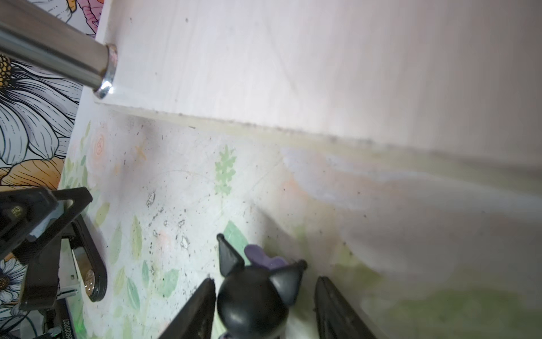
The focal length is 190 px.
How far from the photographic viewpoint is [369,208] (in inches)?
3.56

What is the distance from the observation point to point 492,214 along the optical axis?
0.230ft

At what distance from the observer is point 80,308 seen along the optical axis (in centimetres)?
26.0

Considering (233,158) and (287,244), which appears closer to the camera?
(287,244)

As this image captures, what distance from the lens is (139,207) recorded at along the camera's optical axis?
203mm

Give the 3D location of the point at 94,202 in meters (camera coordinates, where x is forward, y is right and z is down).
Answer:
(0.278, -0.265, 0.046)

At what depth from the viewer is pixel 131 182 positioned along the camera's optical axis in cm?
22.1

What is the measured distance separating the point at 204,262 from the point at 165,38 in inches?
5.17

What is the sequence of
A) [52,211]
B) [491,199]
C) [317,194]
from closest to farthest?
[491,199]
[317,194]
[52,211]

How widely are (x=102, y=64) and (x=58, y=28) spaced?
0.060ft

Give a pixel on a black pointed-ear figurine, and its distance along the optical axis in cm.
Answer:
(252, 304), 8.3 cm

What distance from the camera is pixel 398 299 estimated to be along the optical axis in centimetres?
8.0

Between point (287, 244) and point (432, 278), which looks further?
point (287, 244)

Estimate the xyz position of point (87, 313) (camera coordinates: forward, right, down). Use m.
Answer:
(0.246, -0.253, 0.185)

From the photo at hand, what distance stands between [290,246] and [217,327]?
80 millimetres

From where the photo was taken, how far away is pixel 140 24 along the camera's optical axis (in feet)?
0.31

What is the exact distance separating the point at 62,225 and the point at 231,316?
0.22 meters

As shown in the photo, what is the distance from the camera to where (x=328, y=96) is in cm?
4.0
